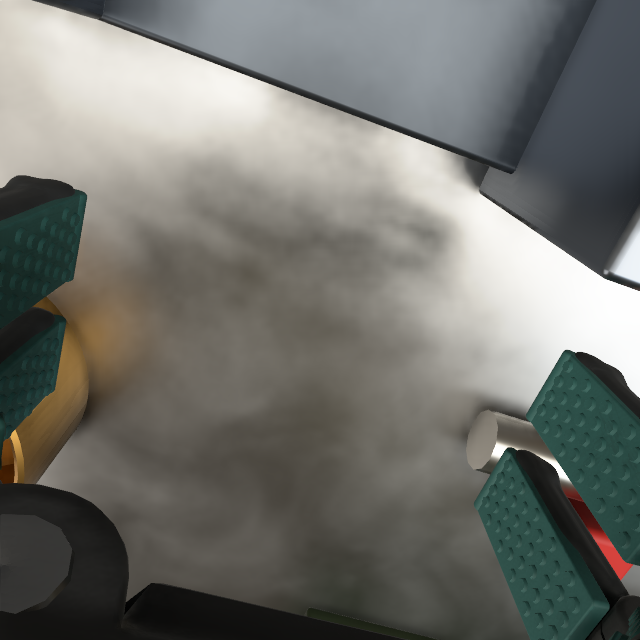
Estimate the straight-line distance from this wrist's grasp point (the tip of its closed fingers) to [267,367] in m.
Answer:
0.08

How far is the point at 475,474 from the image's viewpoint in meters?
0.23

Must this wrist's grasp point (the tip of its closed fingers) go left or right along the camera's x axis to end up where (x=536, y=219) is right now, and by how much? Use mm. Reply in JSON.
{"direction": "right", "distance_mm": 57}

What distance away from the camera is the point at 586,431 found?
0.11m

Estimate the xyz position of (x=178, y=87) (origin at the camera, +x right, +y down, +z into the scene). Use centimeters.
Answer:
(-4.5, -7.4, 17.0)

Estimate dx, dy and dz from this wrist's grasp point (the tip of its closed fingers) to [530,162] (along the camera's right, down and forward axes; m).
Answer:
(0.061, -0.055, 0.018)

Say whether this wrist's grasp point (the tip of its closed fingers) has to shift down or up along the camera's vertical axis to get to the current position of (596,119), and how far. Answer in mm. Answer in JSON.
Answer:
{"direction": "up", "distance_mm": 57}

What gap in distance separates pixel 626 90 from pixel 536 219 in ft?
0.11

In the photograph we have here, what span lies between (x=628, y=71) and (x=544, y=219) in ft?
0.11

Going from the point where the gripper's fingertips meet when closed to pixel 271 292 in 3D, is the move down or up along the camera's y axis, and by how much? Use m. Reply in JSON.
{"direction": "up", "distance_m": 0.022}

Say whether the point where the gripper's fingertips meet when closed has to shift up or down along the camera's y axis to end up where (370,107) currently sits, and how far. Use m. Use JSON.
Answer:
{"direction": "up", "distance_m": 0.071}

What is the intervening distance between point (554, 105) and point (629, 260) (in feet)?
0.21

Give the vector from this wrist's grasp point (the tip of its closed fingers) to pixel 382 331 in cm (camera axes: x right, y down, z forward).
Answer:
(2.7, -0.7, 7.5)

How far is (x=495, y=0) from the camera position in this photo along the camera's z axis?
0.14 meters

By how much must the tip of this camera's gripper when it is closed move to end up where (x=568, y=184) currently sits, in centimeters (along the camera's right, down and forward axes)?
(6.0, -4.3, -0.6)

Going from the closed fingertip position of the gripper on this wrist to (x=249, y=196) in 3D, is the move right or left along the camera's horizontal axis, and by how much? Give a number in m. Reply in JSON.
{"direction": "left", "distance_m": 0.021}

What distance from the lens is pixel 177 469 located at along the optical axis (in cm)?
23.1

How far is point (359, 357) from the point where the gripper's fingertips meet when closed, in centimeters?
8.2

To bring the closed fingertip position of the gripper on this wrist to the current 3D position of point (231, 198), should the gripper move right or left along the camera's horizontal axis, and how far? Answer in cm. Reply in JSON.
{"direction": "left", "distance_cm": 2.7}

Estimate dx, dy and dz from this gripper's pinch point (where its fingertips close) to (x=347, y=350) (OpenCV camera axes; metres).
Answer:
(0.014, 0.000, 0.078)
